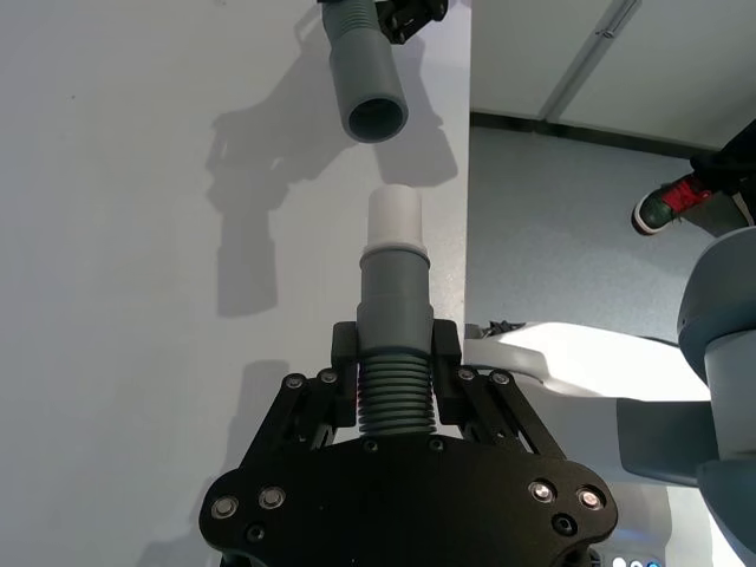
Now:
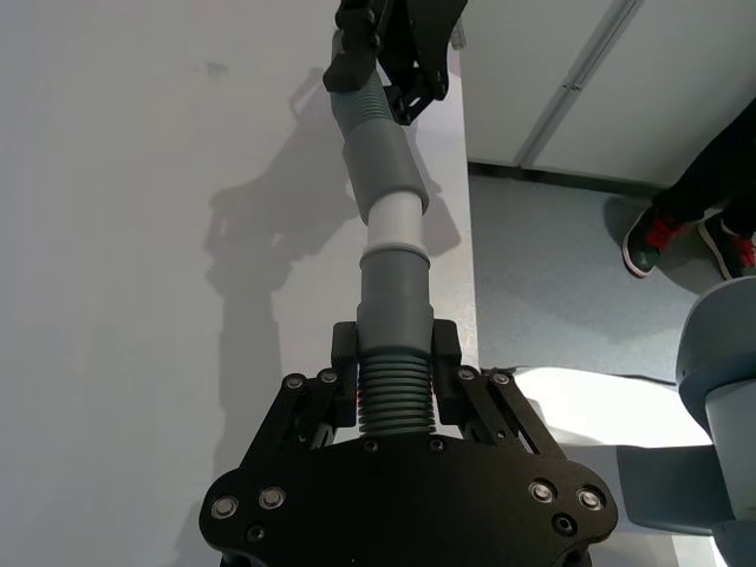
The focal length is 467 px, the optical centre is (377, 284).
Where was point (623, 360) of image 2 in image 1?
[637, 322]
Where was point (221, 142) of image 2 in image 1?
[224, 68]
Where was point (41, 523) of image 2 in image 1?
[51, 409]
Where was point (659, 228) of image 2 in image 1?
[688, 189]
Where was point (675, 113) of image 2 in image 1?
[715, 65]
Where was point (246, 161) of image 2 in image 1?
[248, 87]
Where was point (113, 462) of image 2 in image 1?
[115, 361]
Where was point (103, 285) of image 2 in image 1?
[107, 201]
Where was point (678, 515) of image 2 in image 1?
[671, 465]
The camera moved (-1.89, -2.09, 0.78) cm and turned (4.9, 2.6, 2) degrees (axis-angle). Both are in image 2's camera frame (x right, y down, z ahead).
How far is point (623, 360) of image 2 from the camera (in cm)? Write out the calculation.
In image 1: (637, 322)
Lens distortion: small
With the camera's turn undone = (637, 322) rotated by (-4.9, -2.6, -2) degrees = (614, 353)
Disparity in x = 614 - 623 = -9 px, too small to triangulate
Depth ~ 126.7 cm
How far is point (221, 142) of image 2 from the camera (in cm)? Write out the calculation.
In image 1: (224, 68)
Lens distortion: small
With the camera's turn undone = (224, 68) rotated by (-4.9, -2.6, -2) degrees = (199, 117)
Disparity in y = 117 - 142 = -25 px
Pixels from centre = 117 - 284 = -167 px
Depth = (focal length * move down - pixels from centre * move ahead) / disparity = (467 * (-2.09) - (-167) * 0.78) / (-25) = (-976.03 - (-130.26)) / (-25) = -845.77 / (-25) = 33.8 cm
